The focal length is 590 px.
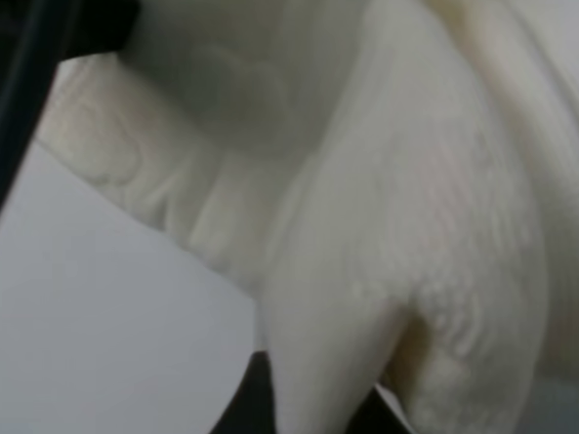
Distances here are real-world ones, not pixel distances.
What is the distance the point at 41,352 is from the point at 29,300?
0.077ft

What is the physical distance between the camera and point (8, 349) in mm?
268

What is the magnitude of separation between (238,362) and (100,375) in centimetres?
7.0

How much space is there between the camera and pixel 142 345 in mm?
233

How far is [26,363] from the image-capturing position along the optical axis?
0.866 ft

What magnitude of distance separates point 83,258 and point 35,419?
8.5 centimetres

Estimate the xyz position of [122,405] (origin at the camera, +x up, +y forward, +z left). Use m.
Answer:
(-0.077, 0.241, 0.069)

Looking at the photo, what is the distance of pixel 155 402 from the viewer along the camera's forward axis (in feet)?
0.765

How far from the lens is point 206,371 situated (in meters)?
0.220

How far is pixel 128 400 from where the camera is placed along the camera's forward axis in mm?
240

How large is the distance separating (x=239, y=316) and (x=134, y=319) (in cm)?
5.0

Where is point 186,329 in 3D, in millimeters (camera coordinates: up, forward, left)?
(-42, 221, 39)

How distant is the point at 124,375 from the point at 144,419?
0.063 ft

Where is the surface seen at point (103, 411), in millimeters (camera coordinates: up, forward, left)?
(-82, 247, 78)

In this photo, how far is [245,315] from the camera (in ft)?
0.684

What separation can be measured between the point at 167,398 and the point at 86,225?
76mm

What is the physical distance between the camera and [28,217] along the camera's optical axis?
251 mm

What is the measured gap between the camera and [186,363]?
22.4cm
